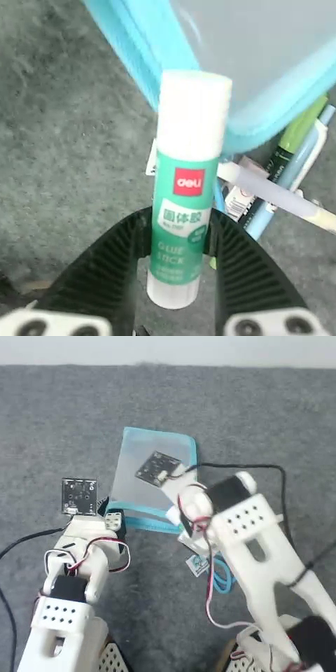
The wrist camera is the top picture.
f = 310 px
How much is the width of the green-and-white glue stick near [185, 139]?
Answer:
The green-and-white glue stick near [185, 139] has a width of 0.8 inches.
What depth does the camera see the pens near [295, 161] at?
Answer:
The distance from the camera to the pens near [295, 161] is 7.9 inches.
What is the distance between the camera and the green-and-white glue stick near [185, 139]?
Answer:
The green-and-white glue stick near [185, 139] has a depth from the camera of 3.9 inches.
